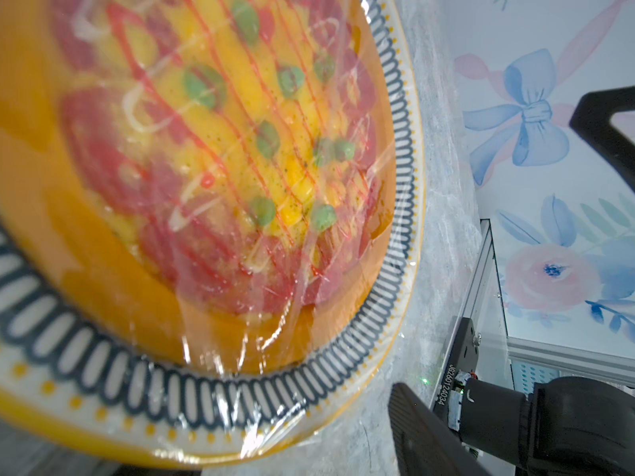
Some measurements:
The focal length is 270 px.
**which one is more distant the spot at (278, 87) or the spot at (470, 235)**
The spot at (470, 235)

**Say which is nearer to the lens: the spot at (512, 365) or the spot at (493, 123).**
The spot at (493, 123)

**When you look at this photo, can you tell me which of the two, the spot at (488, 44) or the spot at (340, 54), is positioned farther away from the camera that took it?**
The spot at (488, 44)

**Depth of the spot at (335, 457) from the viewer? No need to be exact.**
Around 6 inches

